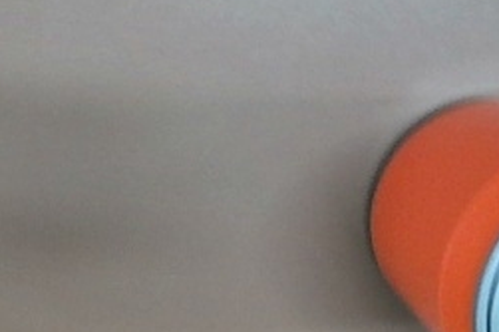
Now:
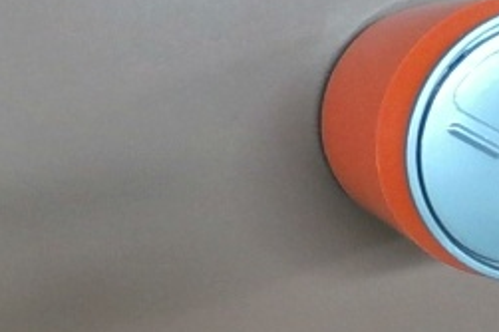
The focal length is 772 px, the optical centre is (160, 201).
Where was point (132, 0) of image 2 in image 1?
[224, 1]
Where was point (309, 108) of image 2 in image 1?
[367, 167]
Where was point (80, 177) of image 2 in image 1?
[111, 166]
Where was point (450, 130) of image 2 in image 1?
out of view
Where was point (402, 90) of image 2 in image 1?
out of view
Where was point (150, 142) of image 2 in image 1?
[195, 151]
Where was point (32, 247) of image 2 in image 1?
[39, 221]
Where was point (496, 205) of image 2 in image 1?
out of view
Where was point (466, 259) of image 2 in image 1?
out of view
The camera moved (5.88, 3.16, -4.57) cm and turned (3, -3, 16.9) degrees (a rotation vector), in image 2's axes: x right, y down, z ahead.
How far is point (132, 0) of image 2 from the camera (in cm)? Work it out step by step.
In image 1: (224, 1)
Lens distortion: small
Corrected for the turn = (224, 1) rotated by (-3, 3, -16.9) degrees = (209, 27)
Disparity in x = 209 - 132 = 77 px
Pixels from centre = 209 - 160 = 49 px
Depth = (focal length × move right - pixels from centre × move ahead) / disparity = (772 × 5.88 - 49 × (-4.57)) / 77 = (4539.36 - (-223.93)) / 77 = 4763.29 / 77 = 61.9 cm
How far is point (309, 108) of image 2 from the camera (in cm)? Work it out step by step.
In image 1: (367, 167)
Lens distortion: small
Corrected for the turn = (367, 167) rotated by (-3, 3, -16.9) degrees = (396, 141)
Disparity in x = 396 - 309 = 87 px
Pixels from centre = 396 - 160 = 236 px
Depth = (focal length × move right - pixels from centre × move ahead) / disparity = (772 × 5.88 - 236 × (-4.57)) / 87 = (4539.36 - (-1078.52)) / 87 = 5617.88 / 87 = 64.6 cm
